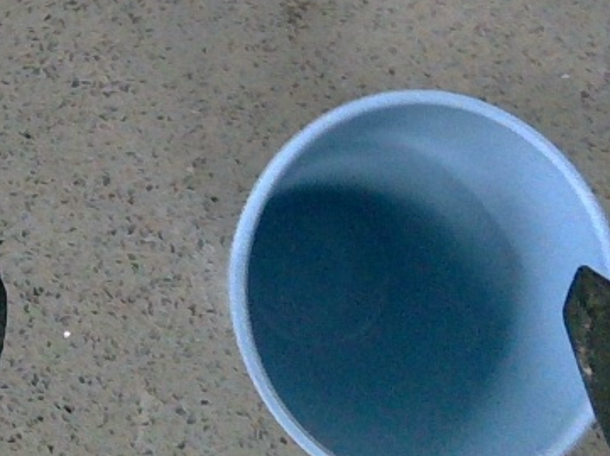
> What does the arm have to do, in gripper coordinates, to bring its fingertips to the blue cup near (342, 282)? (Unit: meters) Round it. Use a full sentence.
In gripper coordinates, the offset from the fingertips to the blue cup near (342, 282) is 0.03 m to the right, 0.08 m down and 0.09 m forward.
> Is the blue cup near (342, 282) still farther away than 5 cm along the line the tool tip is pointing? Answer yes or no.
Yes.
